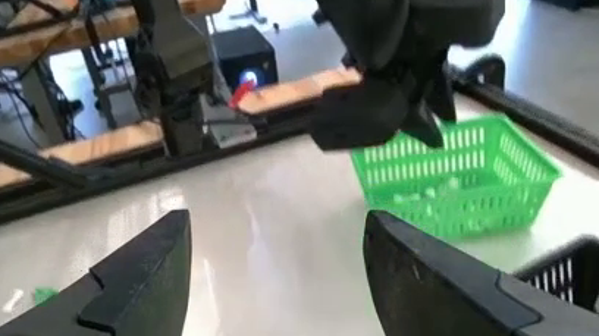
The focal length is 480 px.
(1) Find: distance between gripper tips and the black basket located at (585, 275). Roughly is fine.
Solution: Approximately 299 mm.
